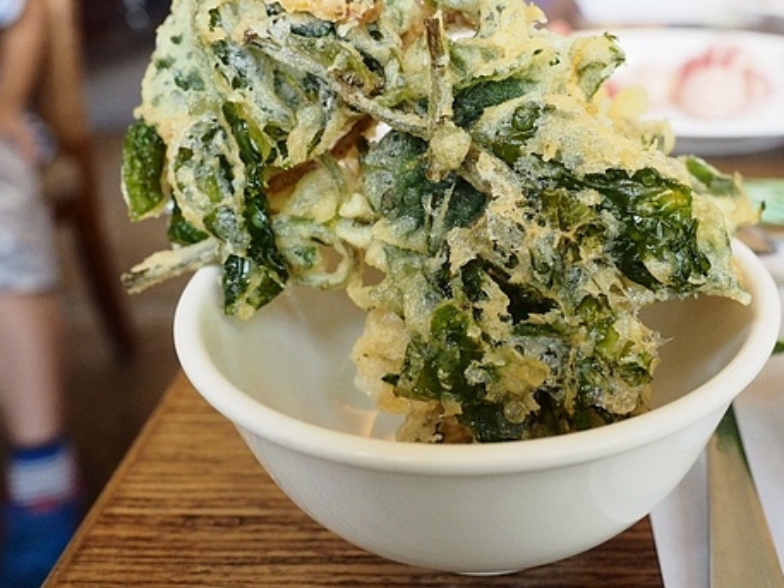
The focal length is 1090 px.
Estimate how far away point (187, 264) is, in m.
0.230
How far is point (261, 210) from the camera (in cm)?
21.9
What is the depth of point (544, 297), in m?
0.213
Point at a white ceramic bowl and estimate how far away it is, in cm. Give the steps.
Location: (464, 482)
Edges: (191, 379), (705, 441)
Size in the image = √((705 − 191)² + (441 − 379)²) = 518 px
True size ≈ 9.8 cm
Distance = focal length × true size / size in the image = 1090 × 9.8 / 518 = 20.6 cm
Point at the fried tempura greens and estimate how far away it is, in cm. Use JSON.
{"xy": [417, 163], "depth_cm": 21.7}
